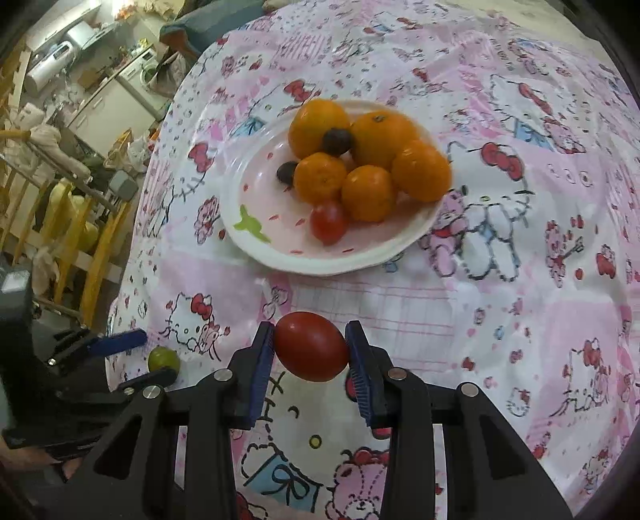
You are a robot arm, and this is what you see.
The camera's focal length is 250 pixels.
Of point 481,154 and the patterned cloth at 519,320, which is a longer way from the camera?
Answer: Point 481,154
Estimate how far from the lens the small tomato at 329,221 is.
Answer: 17.4 cm
Am I right that the red tomato at 311,346 is closer to the camera than point 277,250, or not? Yes or no?
Answer: Yes
